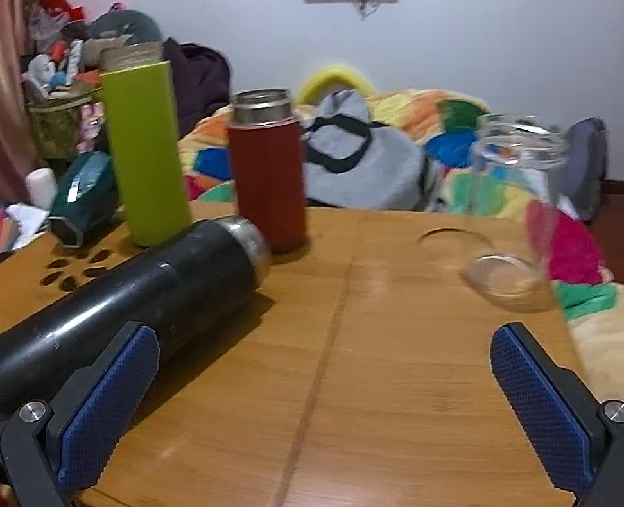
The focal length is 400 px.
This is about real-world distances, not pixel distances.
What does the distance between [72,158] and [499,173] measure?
2.002 m

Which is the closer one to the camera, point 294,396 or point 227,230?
point 294,396

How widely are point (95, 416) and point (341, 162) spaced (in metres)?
0.548

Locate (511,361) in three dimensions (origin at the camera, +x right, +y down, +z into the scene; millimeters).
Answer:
(53, 30, 95)

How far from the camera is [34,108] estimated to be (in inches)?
61.06

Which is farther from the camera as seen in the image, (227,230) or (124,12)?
(124,12)

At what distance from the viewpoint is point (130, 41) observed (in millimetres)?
1592

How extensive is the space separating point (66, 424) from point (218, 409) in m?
0.137

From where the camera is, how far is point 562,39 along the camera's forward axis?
1349mm

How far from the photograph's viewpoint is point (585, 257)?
18.49 inches

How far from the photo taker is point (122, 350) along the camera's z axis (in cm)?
9.3

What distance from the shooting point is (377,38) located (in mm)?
1566

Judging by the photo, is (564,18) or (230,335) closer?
(230,335)

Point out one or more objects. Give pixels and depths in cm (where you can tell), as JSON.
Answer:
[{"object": "red cup", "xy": [266, 169], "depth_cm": 29.3}, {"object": "teal hexagonal cup", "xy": [83, 195], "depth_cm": 34.4}, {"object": "black cup", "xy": [119, 304], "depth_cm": 18.5}, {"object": "green cup", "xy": [144, 150], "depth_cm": 30.6}, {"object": "clear glass jar", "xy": [517, 201]}]

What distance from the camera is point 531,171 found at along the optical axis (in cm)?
21.5

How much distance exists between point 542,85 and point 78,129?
2200mm

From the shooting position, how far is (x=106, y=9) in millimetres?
1661

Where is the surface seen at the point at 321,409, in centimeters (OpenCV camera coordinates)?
(0.5, 8.2, 19.6)
